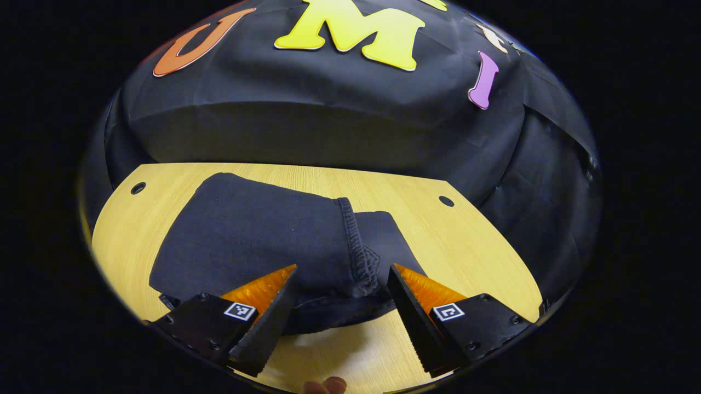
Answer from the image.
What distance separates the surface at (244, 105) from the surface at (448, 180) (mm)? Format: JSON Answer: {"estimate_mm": 698}
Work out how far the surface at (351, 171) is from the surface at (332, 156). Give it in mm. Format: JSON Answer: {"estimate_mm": 70}
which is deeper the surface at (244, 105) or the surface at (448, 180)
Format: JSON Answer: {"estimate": "surface at (448, 180)"}
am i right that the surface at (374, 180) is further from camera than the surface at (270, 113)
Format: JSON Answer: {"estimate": true}
